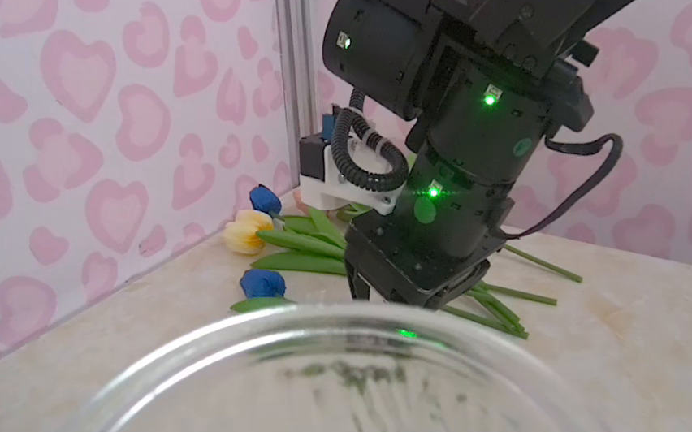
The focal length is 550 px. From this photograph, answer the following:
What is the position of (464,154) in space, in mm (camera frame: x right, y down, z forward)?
(61, -29, 287)

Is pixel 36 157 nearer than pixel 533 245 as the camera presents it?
Yes

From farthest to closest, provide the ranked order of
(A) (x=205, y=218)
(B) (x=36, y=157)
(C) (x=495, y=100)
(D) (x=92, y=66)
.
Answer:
(A) (x=205, y=218), (D) (x=92, y=66), (B) (x=36, y=157), (C) (x=495, y=100)

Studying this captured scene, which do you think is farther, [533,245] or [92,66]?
[533,245]

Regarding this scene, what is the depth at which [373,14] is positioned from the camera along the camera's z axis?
0.972 feet

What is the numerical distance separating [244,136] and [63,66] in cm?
24.1

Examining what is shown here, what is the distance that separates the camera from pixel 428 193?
310mm

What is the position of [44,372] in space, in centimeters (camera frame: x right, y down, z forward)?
(-24.0, 11.7, 42.4)

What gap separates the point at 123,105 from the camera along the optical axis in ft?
1.804

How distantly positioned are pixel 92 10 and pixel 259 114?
0.246m

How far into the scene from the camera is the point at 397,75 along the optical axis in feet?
0.974

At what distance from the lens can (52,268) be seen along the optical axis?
511 mm

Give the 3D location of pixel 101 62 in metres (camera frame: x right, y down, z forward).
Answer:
(-0.232, -0.134, 0.525)

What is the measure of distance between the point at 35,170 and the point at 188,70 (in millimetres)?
197

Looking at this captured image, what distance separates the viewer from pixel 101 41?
522mm

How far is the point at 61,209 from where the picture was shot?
51.1 centimetres

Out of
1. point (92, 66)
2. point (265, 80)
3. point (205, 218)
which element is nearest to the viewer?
point (92, 66)

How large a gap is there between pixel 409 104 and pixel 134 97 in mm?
364

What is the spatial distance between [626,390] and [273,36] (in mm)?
557

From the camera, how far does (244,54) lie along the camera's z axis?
2.228 ft

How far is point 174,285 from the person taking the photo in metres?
0.533

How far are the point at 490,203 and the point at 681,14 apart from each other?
0.363m

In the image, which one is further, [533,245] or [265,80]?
[265,80]
